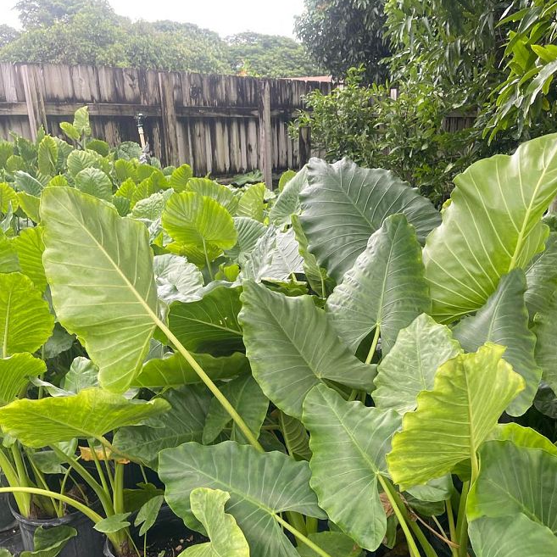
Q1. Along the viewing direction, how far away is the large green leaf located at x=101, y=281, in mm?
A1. Approximately 1640 millimeters

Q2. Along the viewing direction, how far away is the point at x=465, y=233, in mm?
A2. Approximately 1671 millimeters

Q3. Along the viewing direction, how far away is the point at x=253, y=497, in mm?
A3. Approximately 1708 millimeters

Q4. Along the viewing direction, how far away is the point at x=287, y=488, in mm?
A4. Approximately 1704 millimeters

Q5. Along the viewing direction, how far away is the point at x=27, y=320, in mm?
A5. Approximately 1937 millimeters

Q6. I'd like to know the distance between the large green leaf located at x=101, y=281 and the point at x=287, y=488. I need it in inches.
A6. Approximately 22.8 inches

